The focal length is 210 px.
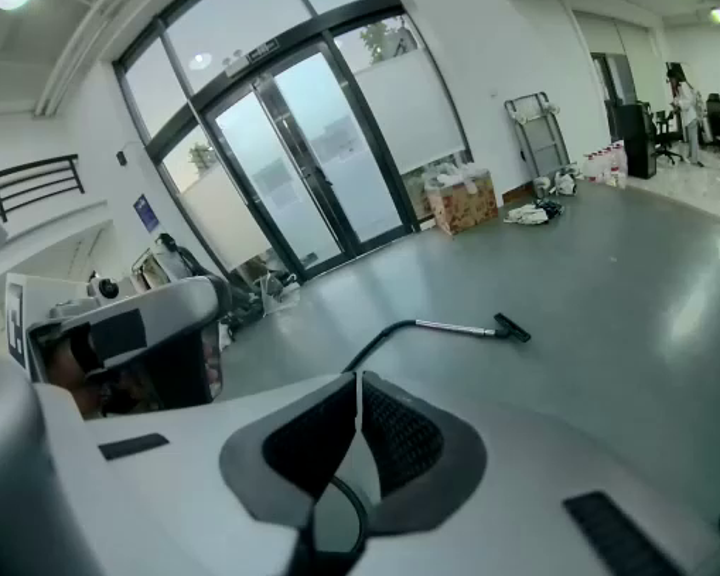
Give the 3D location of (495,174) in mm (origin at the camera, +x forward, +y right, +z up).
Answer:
(1977, 1534, 1250)

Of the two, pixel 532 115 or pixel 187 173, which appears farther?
pixel 187 173

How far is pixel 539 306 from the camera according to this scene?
986mm

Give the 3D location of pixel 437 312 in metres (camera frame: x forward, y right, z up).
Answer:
(1.342, 0.502, -0.160)

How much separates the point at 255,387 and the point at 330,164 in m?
2.25

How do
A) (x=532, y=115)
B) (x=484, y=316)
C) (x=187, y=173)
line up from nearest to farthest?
(x=484, y=316), (x=532, y=115), (x=187, y=173)

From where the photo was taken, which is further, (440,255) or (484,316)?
(440,255)

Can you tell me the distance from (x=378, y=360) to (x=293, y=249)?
185.5cm

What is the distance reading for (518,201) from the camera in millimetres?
1991

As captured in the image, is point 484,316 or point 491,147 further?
point 491,147

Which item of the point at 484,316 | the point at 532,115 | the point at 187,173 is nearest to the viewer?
the point at 484,316

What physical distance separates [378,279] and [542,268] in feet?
4.38

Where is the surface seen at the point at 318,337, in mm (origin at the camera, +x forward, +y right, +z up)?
(1679, -326, -397)

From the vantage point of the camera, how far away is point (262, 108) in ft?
5.70

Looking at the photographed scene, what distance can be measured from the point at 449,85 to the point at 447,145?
0.66 meters

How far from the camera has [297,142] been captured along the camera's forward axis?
6.441 ft

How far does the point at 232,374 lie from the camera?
1.75m

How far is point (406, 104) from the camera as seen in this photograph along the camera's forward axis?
1796 millimetres

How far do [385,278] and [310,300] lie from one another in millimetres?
848

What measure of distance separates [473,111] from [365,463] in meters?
3.01

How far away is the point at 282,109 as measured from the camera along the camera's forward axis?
1770 millimetres

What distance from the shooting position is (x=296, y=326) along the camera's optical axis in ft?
6.47

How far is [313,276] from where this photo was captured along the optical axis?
2752mm
